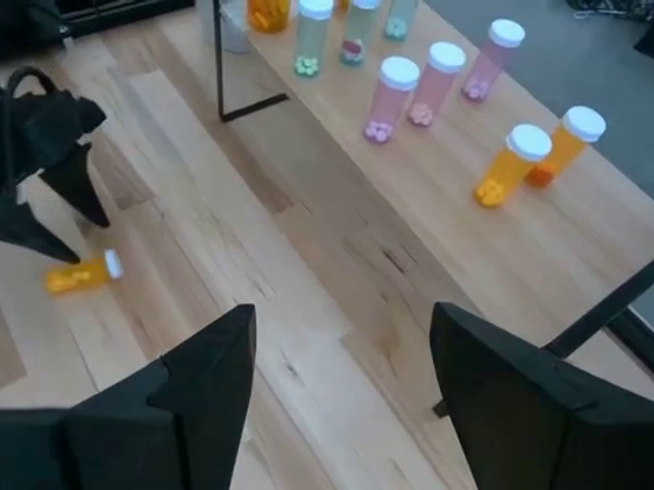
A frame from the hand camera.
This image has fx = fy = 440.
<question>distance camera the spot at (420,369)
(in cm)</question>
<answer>41.6 cm</answer>
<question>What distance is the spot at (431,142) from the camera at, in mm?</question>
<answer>360 mm</answer>
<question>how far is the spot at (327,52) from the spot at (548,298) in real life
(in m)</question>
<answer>0.274 m</answer>
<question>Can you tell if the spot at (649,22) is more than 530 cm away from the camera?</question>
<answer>nope</answer>
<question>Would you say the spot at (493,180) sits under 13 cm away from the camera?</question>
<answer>nope</answer>
